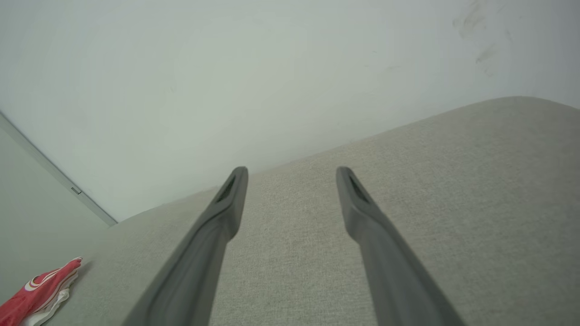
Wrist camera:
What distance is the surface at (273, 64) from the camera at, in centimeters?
55.9 centimeters
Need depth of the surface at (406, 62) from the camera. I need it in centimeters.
52.8 centimeters
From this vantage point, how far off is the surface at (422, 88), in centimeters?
55.3 centimeters
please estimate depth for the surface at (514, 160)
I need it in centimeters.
25.9 centimeters
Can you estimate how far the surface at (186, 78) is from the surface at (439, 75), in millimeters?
657 millimeters
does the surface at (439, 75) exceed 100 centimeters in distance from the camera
No
